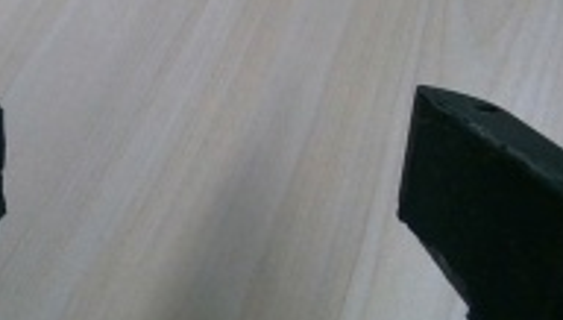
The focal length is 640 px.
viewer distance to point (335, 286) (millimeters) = 167
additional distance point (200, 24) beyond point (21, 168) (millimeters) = 26
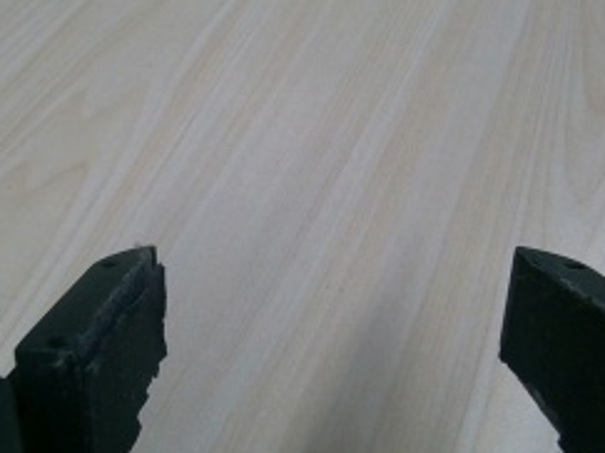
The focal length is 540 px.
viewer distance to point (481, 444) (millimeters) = 149
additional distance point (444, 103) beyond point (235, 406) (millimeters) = 57
